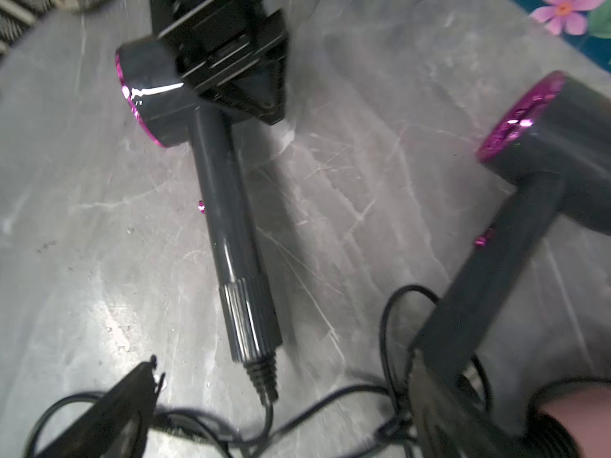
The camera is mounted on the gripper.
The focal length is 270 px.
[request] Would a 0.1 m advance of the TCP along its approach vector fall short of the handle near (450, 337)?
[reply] No.
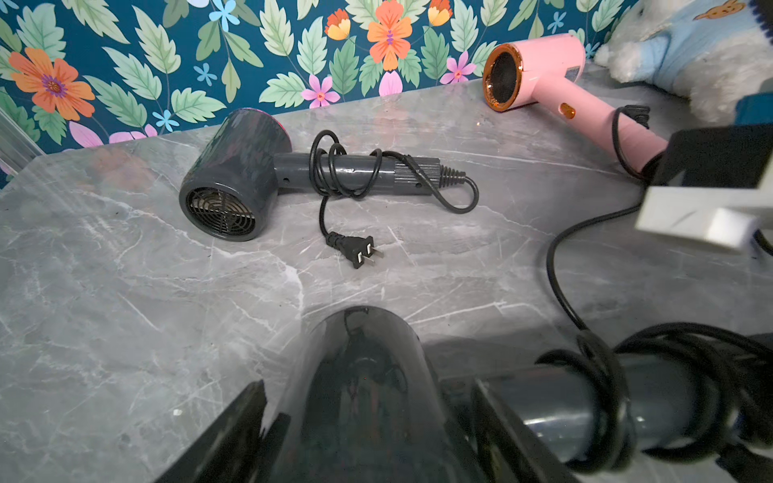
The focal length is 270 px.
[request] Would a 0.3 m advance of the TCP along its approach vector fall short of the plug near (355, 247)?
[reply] No.
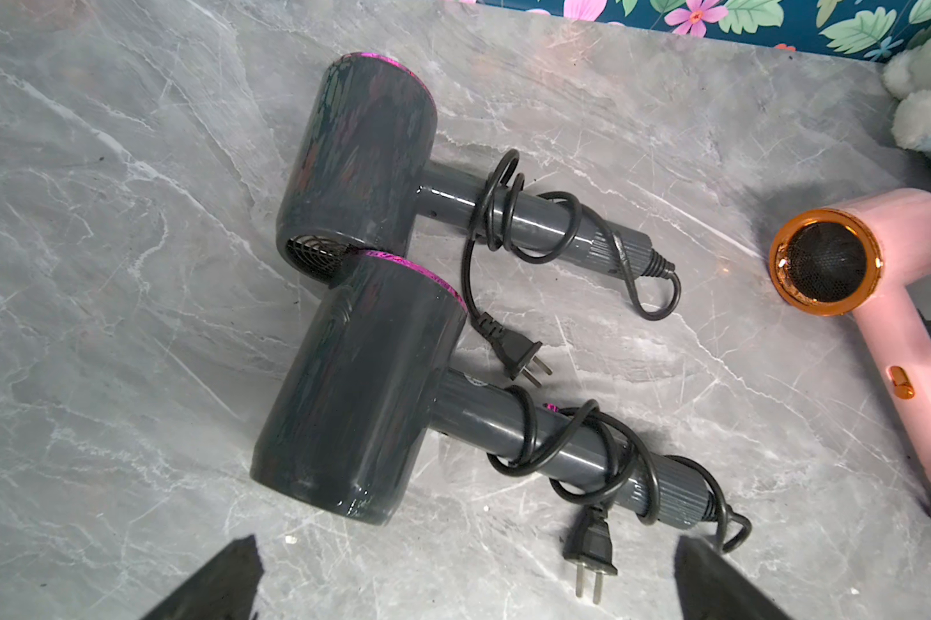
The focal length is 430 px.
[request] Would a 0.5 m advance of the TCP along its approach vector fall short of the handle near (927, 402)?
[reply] No.
